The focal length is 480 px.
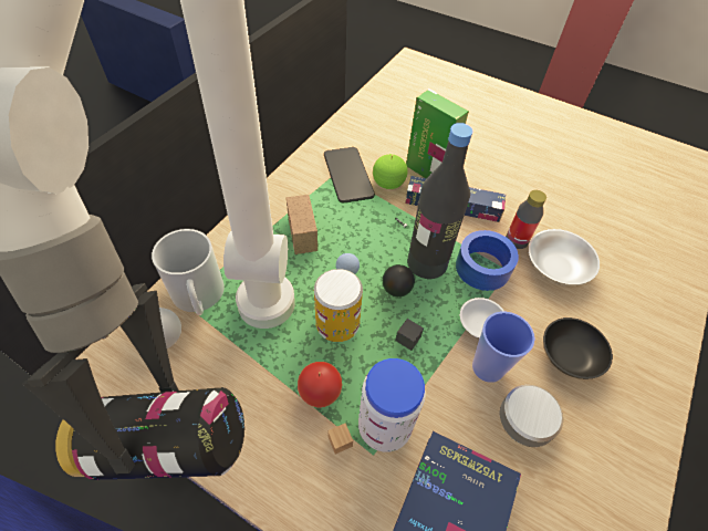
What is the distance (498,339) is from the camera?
75.8 cm

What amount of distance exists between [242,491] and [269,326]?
0.823 ft

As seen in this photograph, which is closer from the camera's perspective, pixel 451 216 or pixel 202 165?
pixel 451 216

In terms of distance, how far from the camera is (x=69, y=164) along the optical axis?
30.9cm

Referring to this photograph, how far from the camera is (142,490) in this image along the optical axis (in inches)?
53.26

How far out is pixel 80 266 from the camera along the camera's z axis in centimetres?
30.9

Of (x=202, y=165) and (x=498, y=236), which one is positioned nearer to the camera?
(x=498, y=236)

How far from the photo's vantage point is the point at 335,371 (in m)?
0.713

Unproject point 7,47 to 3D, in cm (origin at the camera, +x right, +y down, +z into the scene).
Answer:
(-19.2, -12.1, 26.7)

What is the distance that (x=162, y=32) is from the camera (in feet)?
6.563

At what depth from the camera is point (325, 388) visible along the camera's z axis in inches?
27.17

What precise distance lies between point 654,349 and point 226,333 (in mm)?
715

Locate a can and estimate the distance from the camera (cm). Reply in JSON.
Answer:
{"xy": [337, 304], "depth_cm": 71.2}

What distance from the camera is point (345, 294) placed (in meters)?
0.723

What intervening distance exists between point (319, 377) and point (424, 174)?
53.0 cm

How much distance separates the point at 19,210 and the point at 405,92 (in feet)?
3.522

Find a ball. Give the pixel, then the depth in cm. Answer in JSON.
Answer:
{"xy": [398, 280], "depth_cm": 81.3}

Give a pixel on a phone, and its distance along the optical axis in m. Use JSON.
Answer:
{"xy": [349, 175], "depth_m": 1.024}

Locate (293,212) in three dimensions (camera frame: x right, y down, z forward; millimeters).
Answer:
(-110, -96, 886)
